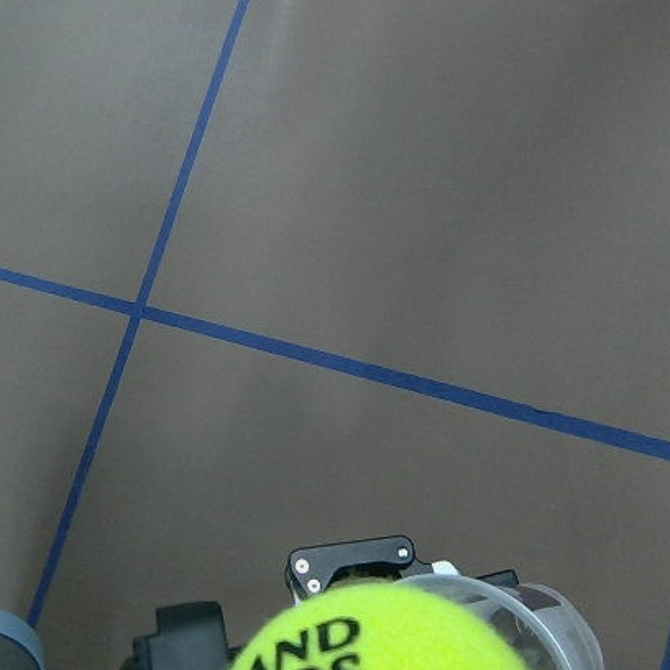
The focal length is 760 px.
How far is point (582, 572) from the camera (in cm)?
41.0
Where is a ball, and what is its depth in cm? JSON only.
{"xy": [370, 656], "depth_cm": 14.3}
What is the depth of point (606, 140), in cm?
46.0
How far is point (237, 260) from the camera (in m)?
0.551
